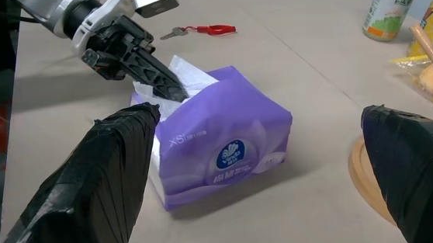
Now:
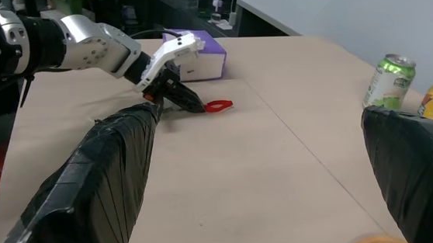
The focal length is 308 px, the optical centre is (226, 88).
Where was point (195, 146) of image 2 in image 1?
[201, 66]
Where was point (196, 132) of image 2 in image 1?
[201, 54]
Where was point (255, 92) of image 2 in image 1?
[256, 21]
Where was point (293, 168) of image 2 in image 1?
[299, 81]
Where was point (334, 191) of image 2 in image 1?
[339, 99]
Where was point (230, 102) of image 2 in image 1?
[232, 28]
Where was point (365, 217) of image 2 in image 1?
hidden
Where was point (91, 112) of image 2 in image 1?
hidden
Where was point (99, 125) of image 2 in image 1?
on the gripper
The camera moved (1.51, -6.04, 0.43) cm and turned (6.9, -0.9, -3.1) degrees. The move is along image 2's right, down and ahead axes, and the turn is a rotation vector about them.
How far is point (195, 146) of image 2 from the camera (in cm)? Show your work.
Match in image 1: (201, 66)
Lens distortion: small
Corrected for the turn = (201, 66) rotated by (-6.9, 0.9, 3.1) degrees = (206, 102)
Parallax in y = 102 - 146 = -44 px
Pixels from centre = 102 - 88 = 14 px
Depth = (focal length * move down - pixels from centre * move ahead) / parallax = (308 * (-6.04) - 14 * 0.43) / (-44) = (-1860.32 - 6.02) / (-44) = -1866.34 / (-44) = 42.4 cm
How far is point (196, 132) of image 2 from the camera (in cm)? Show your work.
Match in image 1: (201, 54)
Lens distortion: small
Corrected for the turn = (201, 54) rotated by (-6.9, 0.9, 3.1) degrees = (207, 90)
Parallax in y = 90 - 132 = -42 px
Pixels from centre = 90 - 88 = 2 px
Depth = (focal length * move down - pixels from centre * move ahead) / parallax = (308 * (-6.04) - 2 * 0.43) / (-42) = (-1860.32 - 0.86) / (-42) = -1861.18 / (-42) = 44.3 cm
